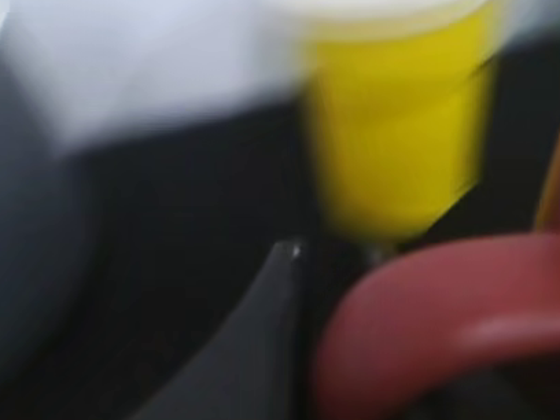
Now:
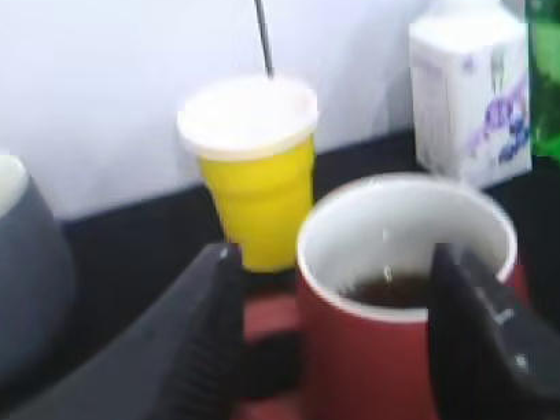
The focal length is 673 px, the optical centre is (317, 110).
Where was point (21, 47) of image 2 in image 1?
out of view
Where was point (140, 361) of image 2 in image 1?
on the gripper
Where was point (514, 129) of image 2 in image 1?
out of view
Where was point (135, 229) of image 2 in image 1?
[178, 165]
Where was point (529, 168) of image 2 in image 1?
out of view
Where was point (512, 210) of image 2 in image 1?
out of view
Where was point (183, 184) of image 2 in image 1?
[247, 104]
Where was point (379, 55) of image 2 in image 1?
out of view
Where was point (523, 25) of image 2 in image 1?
out of view
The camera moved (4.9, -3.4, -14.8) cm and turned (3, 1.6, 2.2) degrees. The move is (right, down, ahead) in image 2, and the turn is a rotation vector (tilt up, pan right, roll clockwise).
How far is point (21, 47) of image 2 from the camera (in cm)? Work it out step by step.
Same point in image 1: out of view, so can't triangulate
Estimated depth ≈ 38.1 cm
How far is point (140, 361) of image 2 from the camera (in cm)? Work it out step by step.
Same point in image 1: it moves with the camera, so can't triangulate
Estimated depth ≈ 7.2 cm
